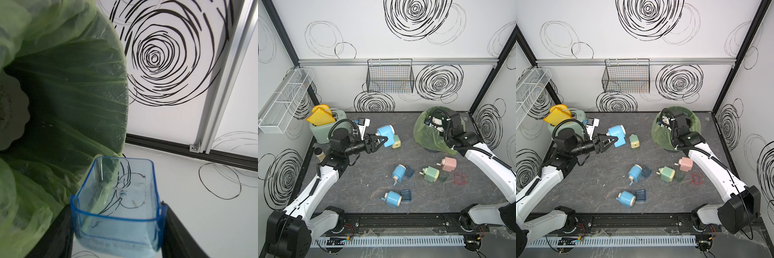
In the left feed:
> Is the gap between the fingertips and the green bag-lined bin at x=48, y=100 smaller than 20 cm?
No.
